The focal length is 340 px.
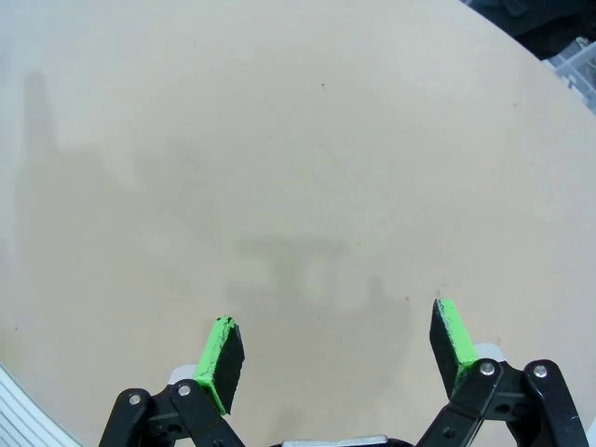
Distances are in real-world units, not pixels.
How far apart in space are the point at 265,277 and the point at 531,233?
24.9cm

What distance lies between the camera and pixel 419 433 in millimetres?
243

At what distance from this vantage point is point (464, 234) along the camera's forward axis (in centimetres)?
26.5

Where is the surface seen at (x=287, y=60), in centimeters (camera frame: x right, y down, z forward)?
(-1.0, -15.1, 27.5)

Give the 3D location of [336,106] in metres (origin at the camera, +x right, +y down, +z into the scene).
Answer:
(0.032, -0.105, 0.272)

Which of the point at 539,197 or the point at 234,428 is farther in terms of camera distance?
the point at 539,197

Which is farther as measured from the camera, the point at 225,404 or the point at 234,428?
the point at 234,428

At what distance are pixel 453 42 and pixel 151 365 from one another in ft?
1.367

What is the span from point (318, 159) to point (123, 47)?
0.228m

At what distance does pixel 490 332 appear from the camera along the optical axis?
0.841 feet

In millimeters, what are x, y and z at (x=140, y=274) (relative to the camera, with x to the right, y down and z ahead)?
(-126, 34, 247)

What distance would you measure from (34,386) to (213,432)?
29.6cm

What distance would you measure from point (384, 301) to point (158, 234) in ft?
0.606

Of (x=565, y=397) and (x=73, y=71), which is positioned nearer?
(x=565, y=397)

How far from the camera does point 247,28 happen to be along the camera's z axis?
0.277 meters

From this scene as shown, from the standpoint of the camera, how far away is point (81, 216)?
24.9 centimetres

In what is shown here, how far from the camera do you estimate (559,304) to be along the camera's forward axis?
263 mm

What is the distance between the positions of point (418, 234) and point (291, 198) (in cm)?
10.7

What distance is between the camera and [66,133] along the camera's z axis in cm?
25.6

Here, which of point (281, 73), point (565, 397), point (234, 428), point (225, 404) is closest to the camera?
point (565, 397)

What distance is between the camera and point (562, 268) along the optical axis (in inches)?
10.54

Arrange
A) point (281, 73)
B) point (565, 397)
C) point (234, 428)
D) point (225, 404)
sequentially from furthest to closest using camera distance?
point (281, 73) > point (234, 428) > point (225, 404) > point (565, 397)

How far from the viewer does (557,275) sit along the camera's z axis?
0.874 ft
